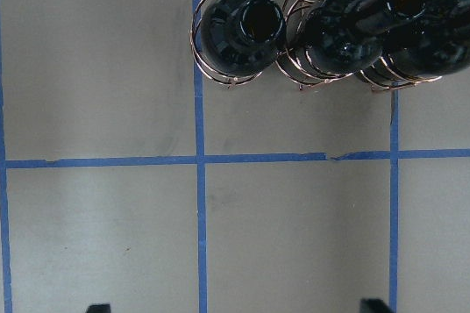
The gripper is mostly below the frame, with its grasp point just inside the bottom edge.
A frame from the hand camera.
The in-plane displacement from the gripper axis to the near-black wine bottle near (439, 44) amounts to 17.6 cm to the right and 13.6 cm up.
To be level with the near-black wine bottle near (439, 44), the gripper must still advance 17.4 cm.
